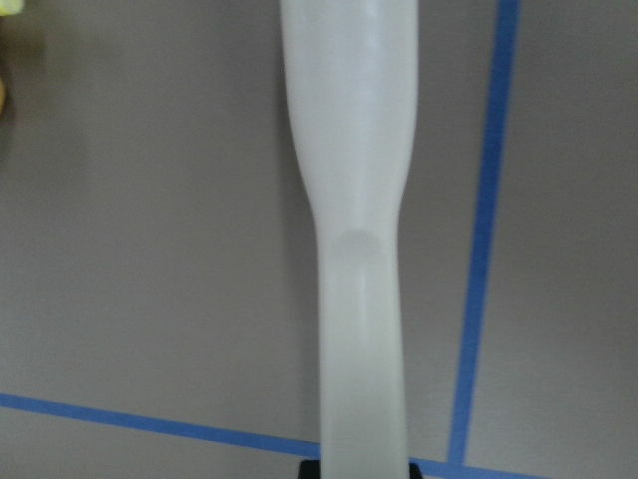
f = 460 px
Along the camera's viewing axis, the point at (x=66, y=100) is 26.5 centimeters out.
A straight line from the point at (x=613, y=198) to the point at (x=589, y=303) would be 5.6 centimeters long.
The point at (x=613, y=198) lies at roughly 22.8 centimeters from the camera.
